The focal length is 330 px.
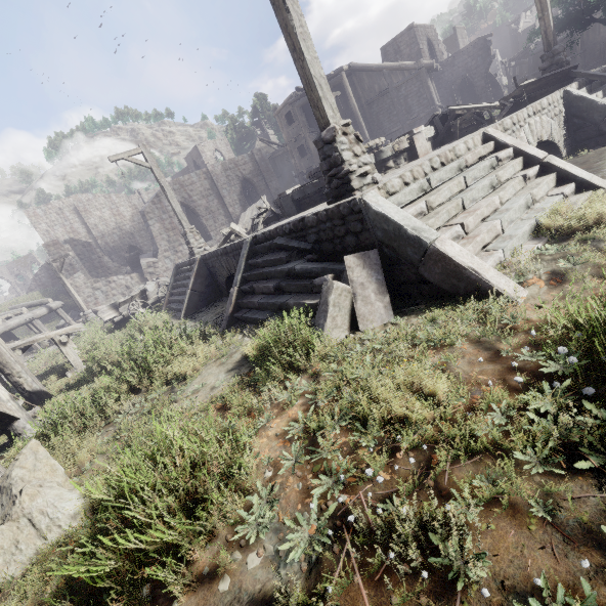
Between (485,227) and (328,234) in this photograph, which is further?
(328,234)

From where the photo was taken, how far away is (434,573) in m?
1.68

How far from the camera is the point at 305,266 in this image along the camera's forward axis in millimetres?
5484

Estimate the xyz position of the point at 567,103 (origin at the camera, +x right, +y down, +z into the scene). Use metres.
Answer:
(6.83, -5.15, 8.38)

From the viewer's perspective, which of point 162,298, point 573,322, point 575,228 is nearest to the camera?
point 573,322

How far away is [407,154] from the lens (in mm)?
9709

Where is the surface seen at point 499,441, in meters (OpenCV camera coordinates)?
(1.24, 0.88, 2.07)

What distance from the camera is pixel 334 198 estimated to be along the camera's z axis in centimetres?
589

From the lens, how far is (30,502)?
3300 mm

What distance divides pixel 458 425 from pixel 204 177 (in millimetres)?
31420

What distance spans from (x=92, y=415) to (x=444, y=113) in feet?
46.1

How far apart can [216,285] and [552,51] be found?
13.0m

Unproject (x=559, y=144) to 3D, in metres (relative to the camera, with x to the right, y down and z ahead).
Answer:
(6.49, -4.01, 8.23)

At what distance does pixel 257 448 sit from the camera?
10.3 feet

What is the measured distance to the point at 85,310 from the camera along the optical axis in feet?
67.3

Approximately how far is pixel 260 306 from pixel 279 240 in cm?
140

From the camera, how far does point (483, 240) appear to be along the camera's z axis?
14.7 ft

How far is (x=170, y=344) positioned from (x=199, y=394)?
2.56 metres

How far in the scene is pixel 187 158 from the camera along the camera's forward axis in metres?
56.5

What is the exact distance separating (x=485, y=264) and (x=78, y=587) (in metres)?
5.03

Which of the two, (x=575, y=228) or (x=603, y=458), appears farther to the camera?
(x=575, y=228)

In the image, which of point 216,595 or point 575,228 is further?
point 575,228

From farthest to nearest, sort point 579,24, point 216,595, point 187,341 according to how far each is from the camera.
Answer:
point 579,24 → point 187,341 → point 216,595
